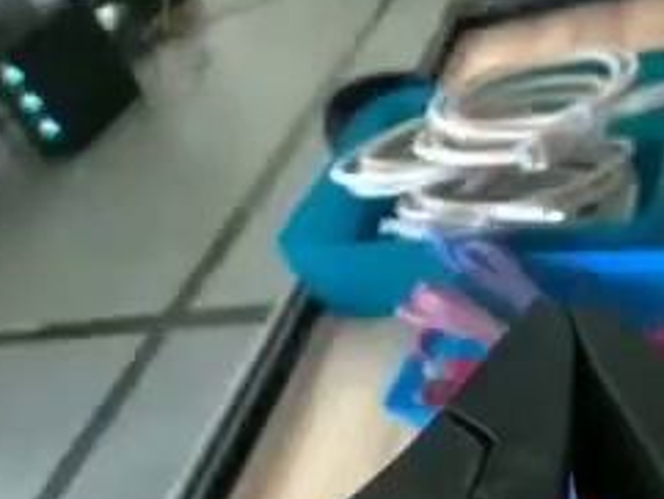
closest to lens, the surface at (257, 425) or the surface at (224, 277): The surface at (257, 425).
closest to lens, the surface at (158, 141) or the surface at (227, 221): The surface at (227, 221).
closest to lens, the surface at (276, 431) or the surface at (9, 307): The surface at (276, 431).
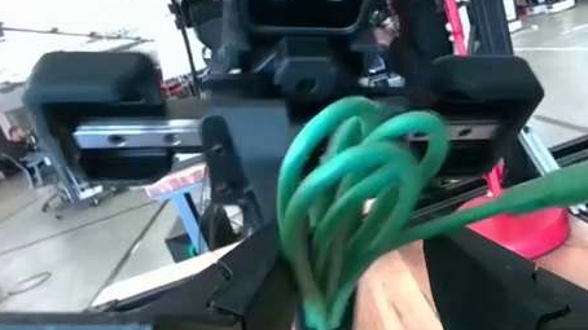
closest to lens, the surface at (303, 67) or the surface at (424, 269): The surface at (303, 67).
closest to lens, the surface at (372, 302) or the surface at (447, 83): The surface at (447, 83).
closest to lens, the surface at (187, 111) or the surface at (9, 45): The surface at (187, 111).
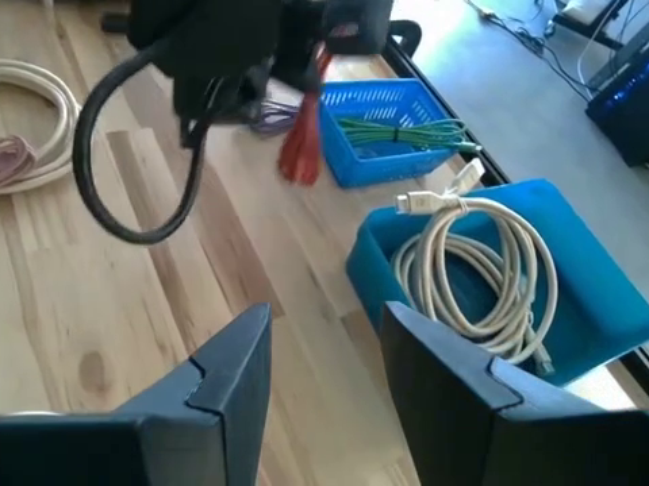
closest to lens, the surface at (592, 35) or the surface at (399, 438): The surface at (399, 438).
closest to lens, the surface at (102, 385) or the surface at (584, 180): The surface at (102, 385).
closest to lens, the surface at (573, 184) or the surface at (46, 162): The surface at (46, 162).
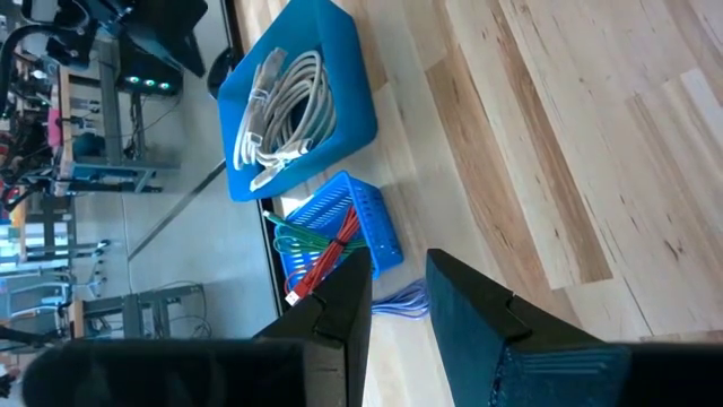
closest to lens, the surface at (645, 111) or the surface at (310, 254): The surface at (645, 111).
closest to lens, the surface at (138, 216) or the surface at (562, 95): The surface at (562, 95).
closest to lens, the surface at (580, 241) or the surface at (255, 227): The surface at (580, 241).
